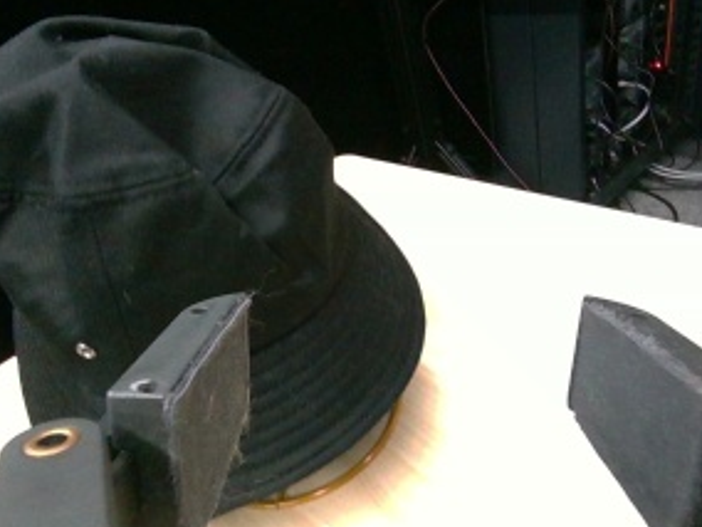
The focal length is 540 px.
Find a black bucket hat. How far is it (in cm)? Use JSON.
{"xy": [144, 196], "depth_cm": 20.6}
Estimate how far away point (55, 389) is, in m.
0.258
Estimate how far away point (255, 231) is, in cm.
24.0
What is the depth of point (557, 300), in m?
0.399
